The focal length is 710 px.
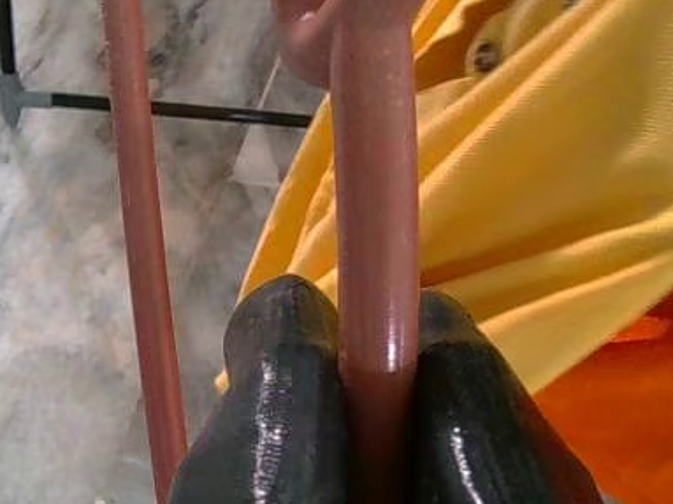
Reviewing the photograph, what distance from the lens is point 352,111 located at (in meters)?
0.068

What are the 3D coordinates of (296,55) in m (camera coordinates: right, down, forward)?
(-0.004, -0.020, 0.075)

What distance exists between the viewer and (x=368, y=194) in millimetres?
68

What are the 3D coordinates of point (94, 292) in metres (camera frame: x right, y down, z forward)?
(-0.269, 0.045, 0.777)

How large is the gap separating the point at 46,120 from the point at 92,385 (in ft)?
1.090

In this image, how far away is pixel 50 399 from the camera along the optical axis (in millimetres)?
716

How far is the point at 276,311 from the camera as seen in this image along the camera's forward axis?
0.079 metres

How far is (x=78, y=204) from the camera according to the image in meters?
0.815

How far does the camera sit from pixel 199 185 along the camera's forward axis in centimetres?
87.5

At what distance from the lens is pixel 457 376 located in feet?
0.227

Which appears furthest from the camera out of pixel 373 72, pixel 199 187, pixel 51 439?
pixel 199 187

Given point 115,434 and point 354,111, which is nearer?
point 354,111

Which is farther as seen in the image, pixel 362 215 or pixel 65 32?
pixel 65 32

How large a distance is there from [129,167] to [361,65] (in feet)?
0.330

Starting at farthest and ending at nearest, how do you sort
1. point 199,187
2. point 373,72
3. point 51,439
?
point 199,187
point 51,439
point 373,72

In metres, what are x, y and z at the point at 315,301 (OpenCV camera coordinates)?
(-0.003, 0.006, 0.083)

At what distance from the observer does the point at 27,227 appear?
2.574ft

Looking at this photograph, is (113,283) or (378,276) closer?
(378,276)

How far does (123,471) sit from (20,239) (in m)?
0.282

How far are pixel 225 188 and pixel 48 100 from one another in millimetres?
230

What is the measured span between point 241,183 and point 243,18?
26.5 cm

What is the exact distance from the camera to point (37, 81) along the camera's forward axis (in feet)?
2.864
